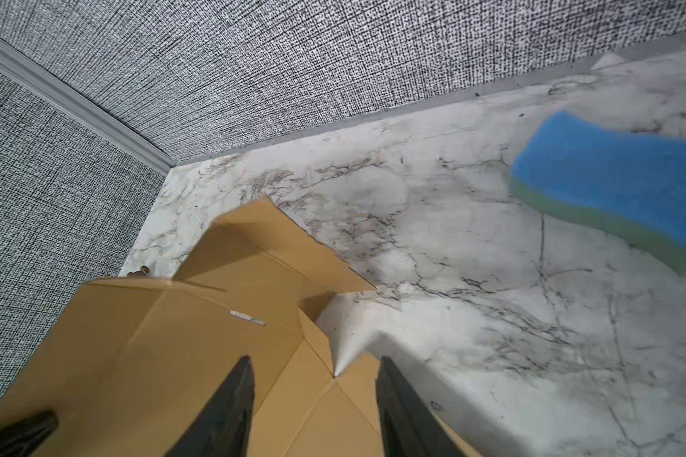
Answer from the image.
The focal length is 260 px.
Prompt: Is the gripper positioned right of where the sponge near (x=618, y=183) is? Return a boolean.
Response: False

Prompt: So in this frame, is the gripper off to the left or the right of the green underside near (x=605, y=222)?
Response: left

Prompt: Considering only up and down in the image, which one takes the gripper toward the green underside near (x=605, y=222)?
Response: up

